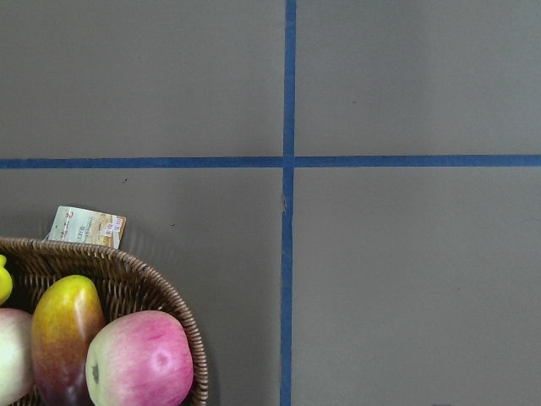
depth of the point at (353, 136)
35.4 cm

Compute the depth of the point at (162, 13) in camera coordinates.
38.1 cm

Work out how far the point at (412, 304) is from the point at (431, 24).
25.0 cm

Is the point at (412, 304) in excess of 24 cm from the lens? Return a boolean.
true

